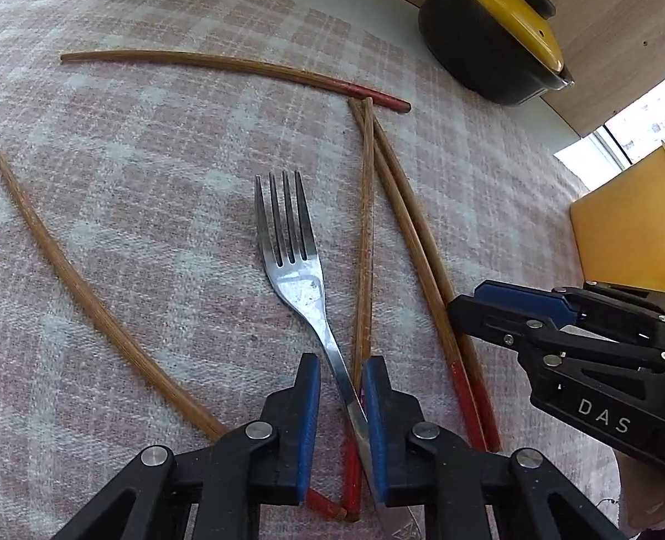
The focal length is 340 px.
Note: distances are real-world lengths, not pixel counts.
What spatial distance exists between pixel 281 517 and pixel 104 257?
0.121 meters

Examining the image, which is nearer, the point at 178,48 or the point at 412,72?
the point at 178,48

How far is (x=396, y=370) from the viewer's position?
5.82 inches

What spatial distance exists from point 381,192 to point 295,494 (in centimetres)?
14.9

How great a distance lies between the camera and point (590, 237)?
0.260 m

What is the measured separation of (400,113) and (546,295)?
14.5 cm

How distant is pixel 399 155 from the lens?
0.192 m

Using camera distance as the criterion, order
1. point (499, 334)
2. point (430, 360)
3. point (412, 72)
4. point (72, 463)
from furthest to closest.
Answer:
point (412, 72)
point (430, 360)
point (499, 334)
point (72, 463)

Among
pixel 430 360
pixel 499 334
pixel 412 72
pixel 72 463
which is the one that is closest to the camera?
pixel 72 463

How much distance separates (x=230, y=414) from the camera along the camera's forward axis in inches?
4.46

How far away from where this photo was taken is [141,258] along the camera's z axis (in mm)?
116

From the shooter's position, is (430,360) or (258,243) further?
(430,360)

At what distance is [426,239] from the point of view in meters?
0.175

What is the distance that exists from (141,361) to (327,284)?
8.2 centimetres

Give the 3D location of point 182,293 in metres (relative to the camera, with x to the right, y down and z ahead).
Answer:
(-0.056, 0.009, 0.119)

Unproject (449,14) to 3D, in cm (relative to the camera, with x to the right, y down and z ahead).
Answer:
(9.9, -22.2, 22.1)

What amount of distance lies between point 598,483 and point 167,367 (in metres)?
0.369

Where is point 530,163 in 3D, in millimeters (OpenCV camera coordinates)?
(187, -102, 274)

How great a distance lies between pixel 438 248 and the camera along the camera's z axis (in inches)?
7.15

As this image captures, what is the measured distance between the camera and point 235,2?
7.07 inches

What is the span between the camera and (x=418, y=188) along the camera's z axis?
189 millimetres

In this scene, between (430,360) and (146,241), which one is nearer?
(146,241)

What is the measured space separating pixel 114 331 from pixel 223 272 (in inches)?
1.91
